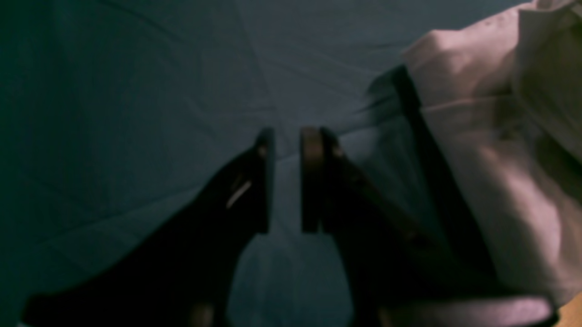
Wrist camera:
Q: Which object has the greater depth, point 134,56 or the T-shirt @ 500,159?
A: point 134,56
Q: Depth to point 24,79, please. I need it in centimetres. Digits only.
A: 17.4
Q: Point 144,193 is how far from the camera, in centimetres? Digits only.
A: 17.1
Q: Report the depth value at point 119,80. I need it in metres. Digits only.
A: 0.180
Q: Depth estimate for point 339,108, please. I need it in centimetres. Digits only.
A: 19.3
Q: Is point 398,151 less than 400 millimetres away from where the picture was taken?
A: Yes.
